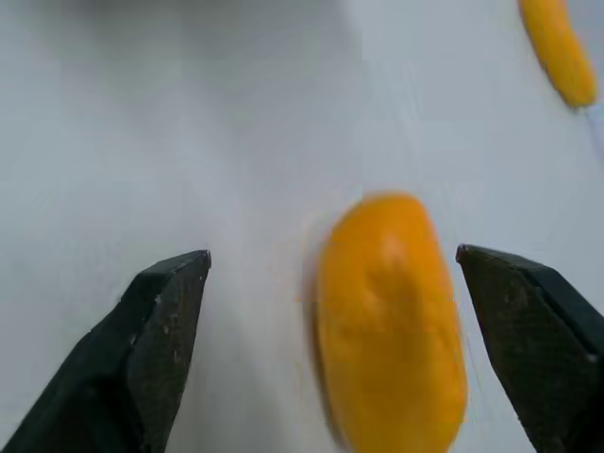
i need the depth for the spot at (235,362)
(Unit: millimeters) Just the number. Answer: 126
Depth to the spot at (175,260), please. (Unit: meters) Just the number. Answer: 0.091
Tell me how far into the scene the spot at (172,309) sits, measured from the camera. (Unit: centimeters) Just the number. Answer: 7.4
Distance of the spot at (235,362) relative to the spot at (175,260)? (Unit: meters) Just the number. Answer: 0.052
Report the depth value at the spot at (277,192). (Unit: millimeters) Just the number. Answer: 156
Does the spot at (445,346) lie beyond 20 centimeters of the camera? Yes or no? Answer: no
